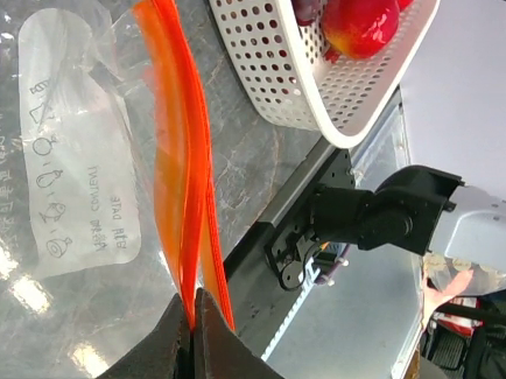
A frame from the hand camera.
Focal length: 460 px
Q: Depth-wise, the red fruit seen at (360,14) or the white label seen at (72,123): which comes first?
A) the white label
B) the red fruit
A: A) the white label
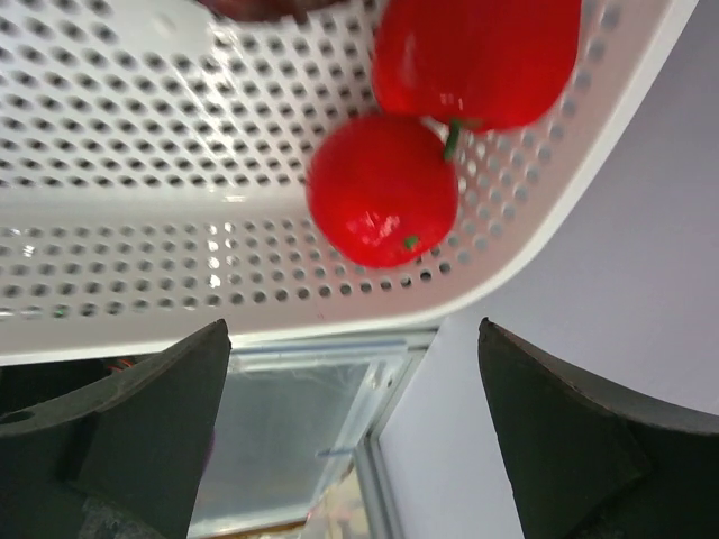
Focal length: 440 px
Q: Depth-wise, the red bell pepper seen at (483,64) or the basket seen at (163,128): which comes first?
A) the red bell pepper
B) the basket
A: A) the red bell pepper
